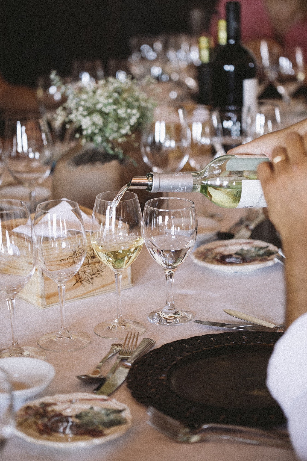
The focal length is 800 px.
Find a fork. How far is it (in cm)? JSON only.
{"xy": [216, 431], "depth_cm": 91.8}
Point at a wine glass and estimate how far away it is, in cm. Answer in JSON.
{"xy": [60, 262], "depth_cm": 113.5}
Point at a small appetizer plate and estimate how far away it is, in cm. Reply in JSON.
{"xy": [72, 420], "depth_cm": 91.9}
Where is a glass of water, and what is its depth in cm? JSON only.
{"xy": [170, 247], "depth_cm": 120.3}
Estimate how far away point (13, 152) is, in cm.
168.7
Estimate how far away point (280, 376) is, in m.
0.94
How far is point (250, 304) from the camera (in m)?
1.27
